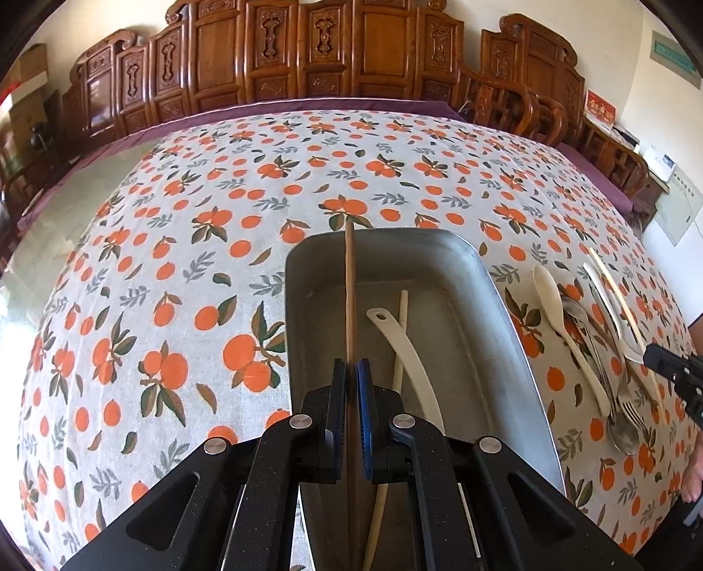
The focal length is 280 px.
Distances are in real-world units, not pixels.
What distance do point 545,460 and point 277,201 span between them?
314mm

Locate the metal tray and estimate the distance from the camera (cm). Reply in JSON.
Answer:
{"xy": [480, 322], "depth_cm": 16.9}

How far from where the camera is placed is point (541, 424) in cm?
10.3

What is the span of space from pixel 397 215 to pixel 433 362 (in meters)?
0.16

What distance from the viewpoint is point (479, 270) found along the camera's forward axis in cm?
16.6

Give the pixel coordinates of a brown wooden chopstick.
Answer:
(350,289)

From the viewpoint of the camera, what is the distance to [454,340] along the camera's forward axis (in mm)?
187

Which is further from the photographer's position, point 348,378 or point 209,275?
point 209,275

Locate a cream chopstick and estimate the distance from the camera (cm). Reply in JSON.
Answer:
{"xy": [403, 312], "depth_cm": 19.6}

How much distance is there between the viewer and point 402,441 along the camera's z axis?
0.233 feet

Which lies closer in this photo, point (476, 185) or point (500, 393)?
point (500, 393)

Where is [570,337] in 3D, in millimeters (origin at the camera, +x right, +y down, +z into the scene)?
(194, 44, 186)

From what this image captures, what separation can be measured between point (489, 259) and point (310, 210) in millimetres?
183

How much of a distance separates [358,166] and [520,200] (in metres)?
0.23

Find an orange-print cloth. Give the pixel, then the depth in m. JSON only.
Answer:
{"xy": [172, 262], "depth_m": 0.223}

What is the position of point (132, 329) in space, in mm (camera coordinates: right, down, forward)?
(-185, 34, 177)

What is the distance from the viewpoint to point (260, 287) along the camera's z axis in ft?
0.69

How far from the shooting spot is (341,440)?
0.07 meters

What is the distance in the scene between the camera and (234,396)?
156 mm

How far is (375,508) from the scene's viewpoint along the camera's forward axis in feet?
0.38

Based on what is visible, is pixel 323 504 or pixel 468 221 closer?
pixel 323 504
